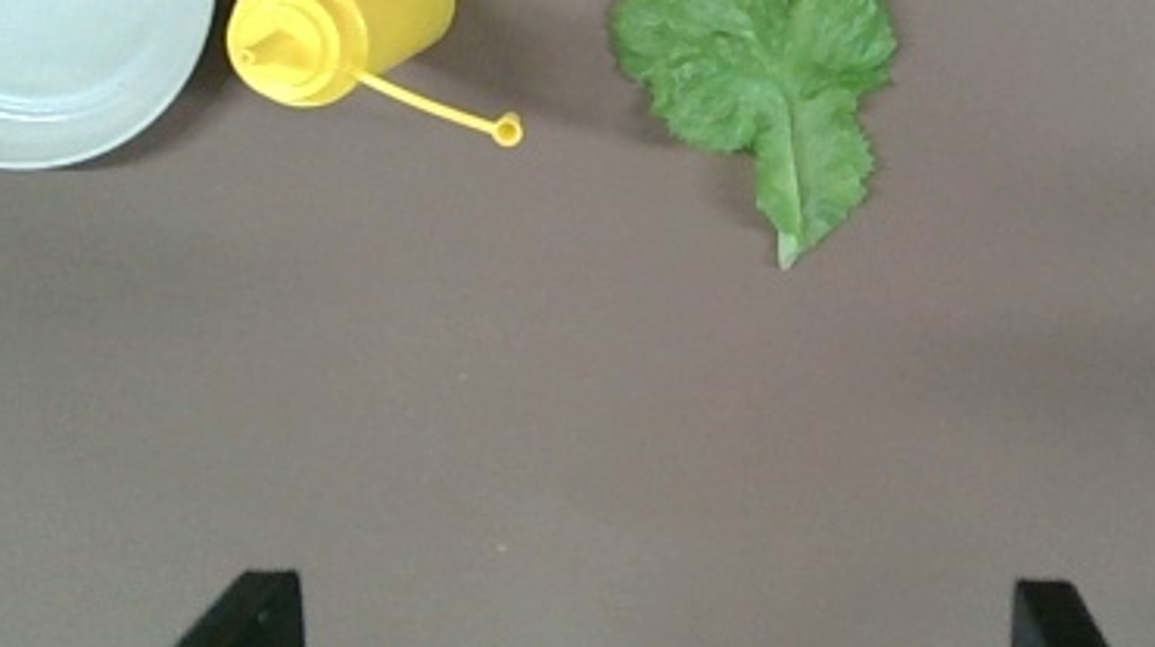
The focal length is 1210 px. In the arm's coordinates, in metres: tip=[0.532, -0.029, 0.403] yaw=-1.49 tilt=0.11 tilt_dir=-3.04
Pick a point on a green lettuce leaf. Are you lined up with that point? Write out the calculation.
Green lettuce leaf: pixel (751, 32)
Where the gripper would land: (713, 111)
Gap right in the image ≈ 0.018 m
Gap up in the image ≈ 0.034 m
Image right, in the arm's axes = (cos(yaw), sin(yaw)) = (cos(-1.49), sin(-1.49)) = (0.081, -0.997)
Image up, in the arm's axes = (-sin(yaw), cos(yaw)) = (0.997, 0.081)
Move = gap right × image right + gap up × image up = 0.018 × (0.081, -0.997) + 0.034 × (0.997, 0.081) = (0.035, -0.015) m
Goal = tip + move = (0.532, -0.029) + (0.035, -0.015) = (0.567, -0.044) m
Length of the move = √(0.035² + (-0.015)²) = 0.038 m
Lined up (within 0.02 m)? 0.038 ≥ 0.02, so no
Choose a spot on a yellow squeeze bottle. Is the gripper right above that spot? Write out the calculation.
Yellow squeeze bottle: pixel (315, 32)
Where the gripper would land: (713, 111)
Gap right in the image ≈ -0.129 m
Gap up in the image ≈ 0.051 m
Image right, in the arm's axes = (cos(yaw), sin(yaw)) = (cos(-1.49), sin(-1.49)) = (0.081, -0.997)
Image up, in the arm's axes = (-sin(yaw), cos(yaw)) = (0.997, 0.081)
Move = gap right × image right + gap up × image up = -0.129 × (0.081, -0.997) + 0.051 × (0.997, 0.081) = (0.040, 0.133) m
Goal = tip + move = (0.532, -0.029) + (0.040, 0.133) = (0.572, 0.104) m
Length of the move = √(0.040² + 0.133²) = 0.139 m
Lined up (within 0.02 m)? 0.139 ≥ 0.02, so no
